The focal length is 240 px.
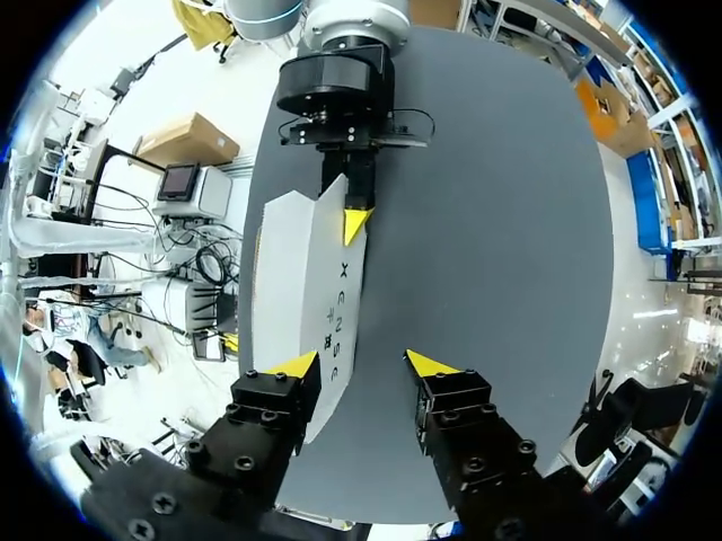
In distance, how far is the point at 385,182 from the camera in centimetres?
32.1

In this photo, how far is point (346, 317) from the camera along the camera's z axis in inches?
10.18

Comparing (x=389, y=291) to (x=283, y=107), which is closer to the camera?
(x=283, y=107)

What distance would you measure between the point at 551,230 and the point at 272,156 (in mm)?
473

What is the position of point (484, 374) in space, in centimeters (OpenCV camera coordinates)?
(18.4, 15.9, 30.6)

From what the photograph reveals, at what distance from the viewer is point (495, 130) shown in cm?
30.4

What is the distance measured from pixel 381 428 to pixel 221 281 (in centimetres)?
104.5

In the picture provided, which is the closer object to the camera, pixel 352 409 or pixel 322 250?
pixel 322 250

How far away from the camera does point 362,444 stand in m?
0.324

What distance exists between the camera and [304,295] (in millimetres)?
165

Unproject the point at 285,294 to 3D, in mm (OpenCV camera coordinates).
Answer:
(-55, 17, 161)

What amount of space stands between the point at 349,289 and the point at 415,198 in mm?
163

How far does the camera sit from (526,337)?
299 mm

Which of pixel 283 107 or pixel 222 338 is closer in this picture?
pixel 283 107

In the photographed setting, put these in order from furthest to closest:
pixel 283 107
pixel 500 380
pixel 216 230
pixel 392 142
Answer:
pixel 216 230
pixel 500 380
pixel 392 142
pixel 283 107

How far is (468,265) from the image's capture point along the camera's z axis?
0.310m

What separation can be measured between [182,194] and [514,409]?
133.7cm

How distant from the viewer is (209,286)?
3.270 feet

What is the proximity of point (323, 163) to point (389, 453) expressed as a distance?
437 millimetres

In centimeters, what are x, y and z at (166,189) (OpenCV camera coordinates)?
(-97.2, -40.0, 81.6)

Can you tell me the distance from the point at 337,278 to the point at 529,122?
445 millimetres

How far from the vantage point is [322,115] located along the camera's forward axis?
13.7cm

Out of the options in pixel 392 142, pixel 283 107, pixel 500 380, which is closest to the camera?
pixel 283 107
